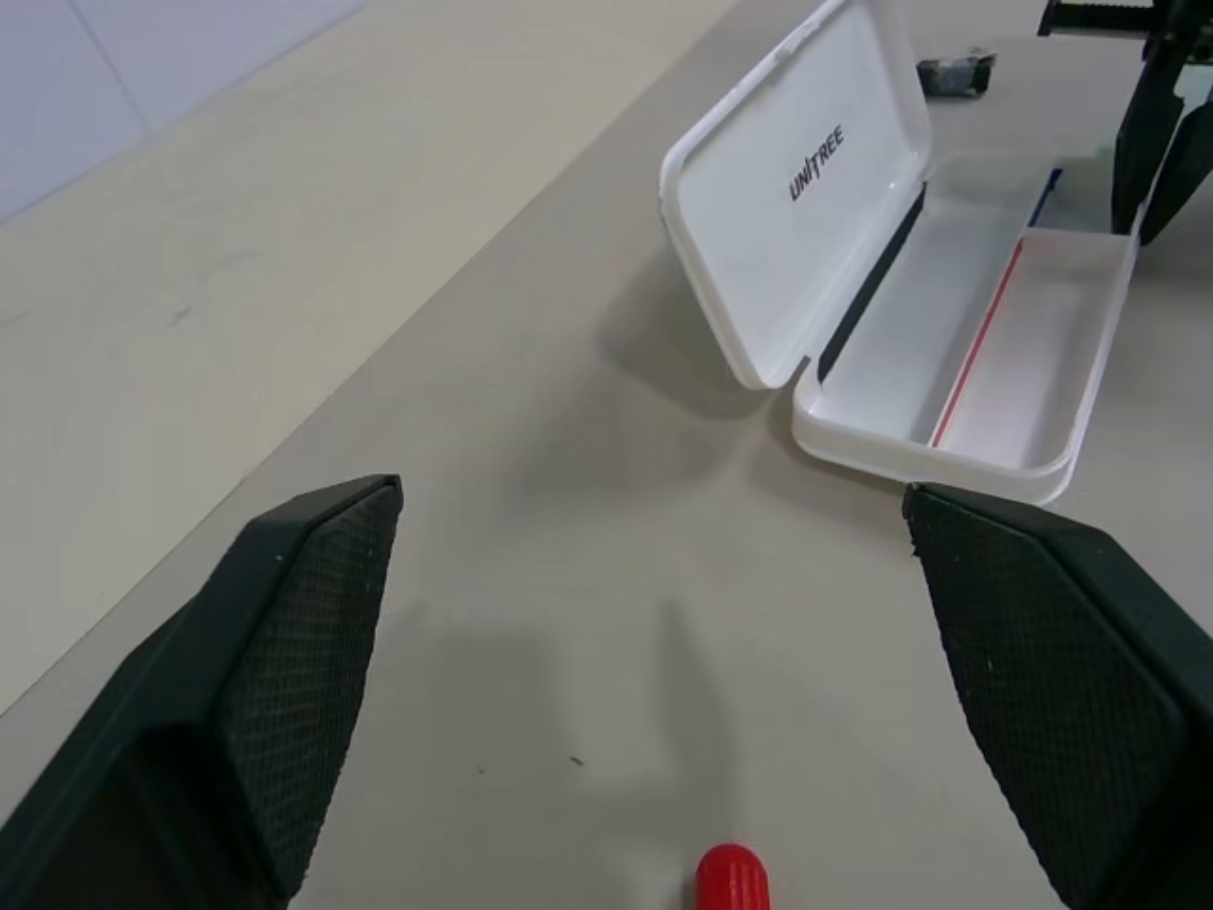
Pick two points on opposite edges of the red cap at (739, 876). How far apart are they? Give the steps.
True size ~ 1.5 cm
Endpoints: (696, 876), (766, 876)
Apparent size = 766 - 696 = 70 px
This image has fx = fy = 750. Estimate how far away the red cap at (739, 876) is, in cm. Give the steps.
Depth = focal length * true size / apparent size = 750 * 1.5 / 70 = 16.1 cm
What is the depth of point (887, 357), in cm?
27.5
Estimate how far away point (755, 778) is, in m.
0.182
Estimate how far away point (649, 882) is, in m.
0.171
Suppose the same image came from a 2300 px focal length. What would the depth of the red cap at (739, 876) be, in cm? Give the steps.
Depth = focal length * true size / apparent size = 2300 * 1.5 / 70 = 49.3 cm
